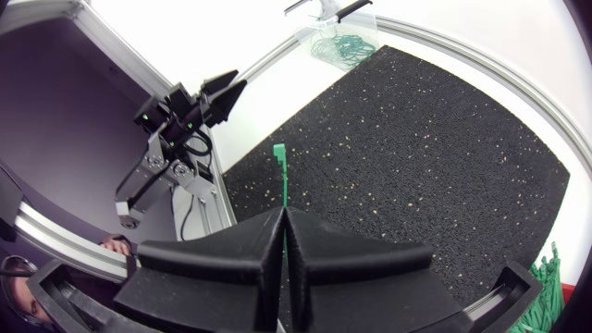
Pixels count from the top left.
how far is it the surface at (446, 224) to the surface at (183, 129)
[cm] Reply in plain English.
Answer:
The surface at (446, 224) and the surface at (183, 129) sit about 48.9 centimetres from each other.
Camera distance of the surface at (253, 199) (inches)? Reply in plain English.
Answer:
Looking through the camera, the surface at (253, 199) is about 17.6 inches away.
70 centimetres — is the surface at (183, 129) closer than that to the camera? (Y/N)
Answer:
Y
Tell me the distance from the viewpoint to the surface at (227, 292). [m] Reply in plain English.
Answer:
Looking through the camera, the surface at (227, 292) is about 0.035 metres away.
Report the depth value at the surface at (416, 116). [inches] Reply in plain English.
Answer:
In camera coordinates, the surface at (416, 116) has a depth of 13.8 inches.
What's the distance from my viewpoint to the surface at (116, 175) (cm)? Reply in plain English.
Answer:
Seen from the camera, the surface at (116, 175) lies at a depth of 129.3 centimetres.
